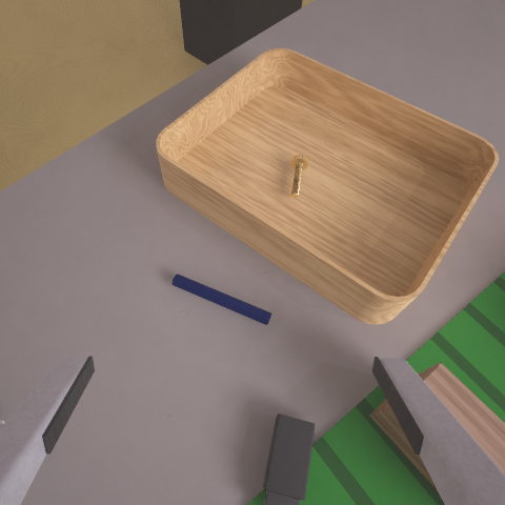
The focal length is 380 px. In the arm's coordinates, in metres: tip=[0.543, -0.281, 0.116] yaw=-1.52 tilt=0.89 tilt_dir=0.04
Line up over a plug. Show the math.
Plug: at (288, 461)
Going straight down, the gripper lands at: (230, 429)
Gap right in the image: about 0.031 m
Gap up in the image: about -0.018 m
Image right, in the arm's axes = (cos(yaw), sin(yaw)) = (cos(-1.52), sin(-1.52)) = (0.051, -0.999)
Image up, in the arm's axes = (-sin(yaw), cos(yaw)) = (0.999, 0.051)
Move = gap right * image right + gap up * image up = 0.031 * (0.051, -0.999) + (-0.018) * (0.999, 0.051) = (-0.016, -0.032) m
Target = tip + move = (0.543, -0.281) + (-0.016, -0.032) = (0.527, -0.313) m
Length of the move = sqrt((-0.016)^2 + (-0.032)^2) = 0.036 m
Already lined up (within 0.02 m)? 0.036 >= 0.02, so no
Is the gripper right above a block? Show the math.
Block: at (487, 436)
Going straight down, the gripper lands at: (230, 429)
Gap right in the image: about 0.122 m
Gap up in the image: about -0.008 m
Image right, in the arm's axes = (cos(yaw), sin(yaw)) = (cos(-1.52), sin(-1.52)) = (0.051, -0.999)
Image up, in the arm's axes = (-sin(yaw), cos(yaw)) = (0.999, 0.051)
Move = gap right * image right + gap up * image up = 0.122 * (0.051, -0.999) + (-0.008) * (0.999, 0.051) = (-0.002, -0.122) m
Target = tip + move = (0.543, -0.281) + (-0.002, -0.122) = (0.541, -0.403) m
Length of the move = sqrt((-0.002)^2 + (-0.122)^2) = 0.122 m
Lined up (within 0.02 m)? 0.122 >= 0.02, so no
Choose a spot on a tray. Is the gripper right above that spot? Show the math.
Tray: at (349, 183)
Going straight down, the gripper lands at: (230, 429)
Gap right in the image: about 0.101 m
Gap up in the image: about 0.189 m
Image right, in the arm's axes = (cos(yaw), sin(yaw)) = (cos(-1.52), sin(-1.52)) = (0.051, -0.999)
Image up, in the arm's axes = (-sin(yaw), cos(yaw)) = (0.999, 0.051)
Move = gap right * image right + gap up * image up = 0.101 * (0.051, -0.999) + 0.189 * (0.999, 0.051) = (0.194, -0.091) m
Target = tip + move = (0.543, -0.281) + (0.194, -0.091) = (0.737, -0.372) m
Length of the move = sqrt(0.194^2 + (-0.091)^2) = 0.214 m
Lined up (within 0.02 m)? 0.214 >= 0.02, so no
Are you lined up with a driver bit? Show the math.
Driver bit: at (222, 299)
Going straight down, the gripper lands at: (230, 429)
Gap right in the image: about -0.006 m
Gap up in the image: about 0.080 m
Image right, in the arm's axes = (cos(yaw), sin(yaw)) = (cos(-1.52), sin(-1.52)) = (0.051, -0.999)
Image up, in the arm's axes = (-sin(yaw), cos(yaw)) = (0.999, 0.051)
Move = gap right * image right + gap up * image up = -0.006 * (0.051, -0.999) + 0.080 * (0.999, 0.051) = (0.080, 0.010) m
Target = tip + move = (0.543, -0.281) + (0.080, 0.010) = (0.623, -0.271) m
Length of the move = sqrt(0.080^2 + 0.010^2) = 0.081 m
Lined up (within 0.02 m)? 0.081 >= 0.02, so no
